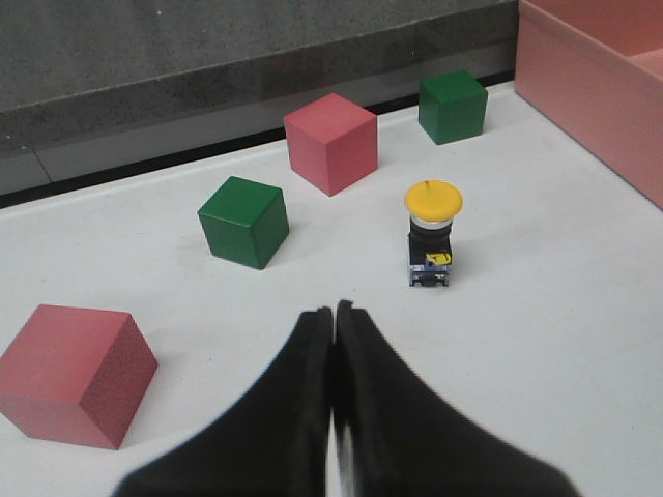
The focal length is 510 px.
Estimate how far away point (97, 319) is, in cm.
30.4
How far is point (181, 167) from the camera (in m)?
0.510
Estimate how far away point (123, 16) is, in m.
0.564
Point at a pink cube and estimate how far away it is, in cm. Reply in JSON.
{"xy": [77, 370], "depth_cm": 28.0}
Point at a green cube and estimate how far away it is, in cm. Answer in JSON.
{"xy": [242, 217], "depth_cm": 37.8}
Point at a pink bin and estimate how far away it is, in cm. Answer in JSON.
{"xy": [591, 54], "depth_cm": 42.3}
